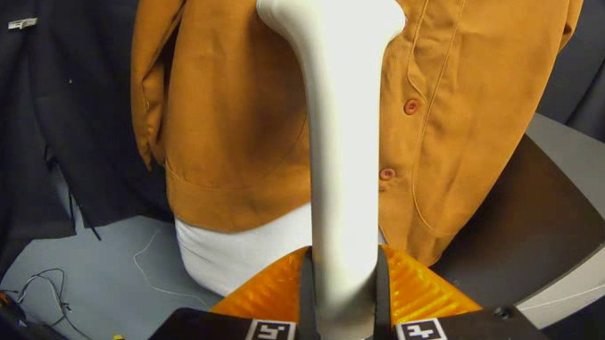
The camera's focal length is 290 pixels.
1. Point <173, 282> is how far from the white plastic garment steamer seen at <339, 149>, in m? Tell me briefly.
Just about 1.100 m.
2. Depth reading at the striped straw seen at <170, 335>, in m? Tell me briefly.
The camera can't see the striped straw from here.
